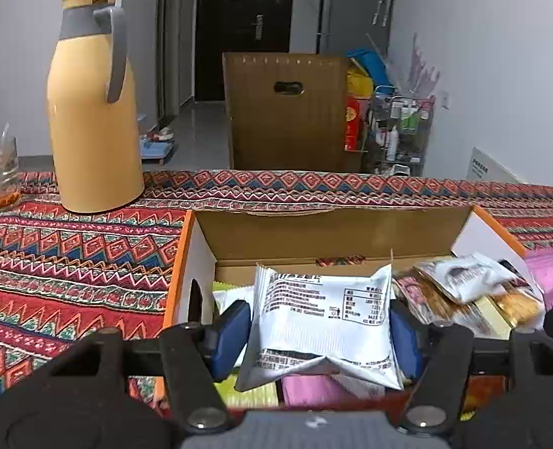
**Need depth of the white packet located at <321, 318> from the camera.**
Approximately 14.8 centimeters

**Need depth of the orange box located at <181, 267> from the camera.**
Approximately 28.8 centimeters

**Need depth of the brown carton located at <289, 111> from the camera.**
Approximately 110.8 centimeters

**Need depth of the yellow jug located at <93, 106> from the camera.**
Approximately 43.6 centimeters

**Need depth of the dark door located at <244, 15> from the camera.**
Approximately 413.9 centimeters

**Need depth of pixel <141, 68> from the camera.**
Approximately 278.3 centimeters

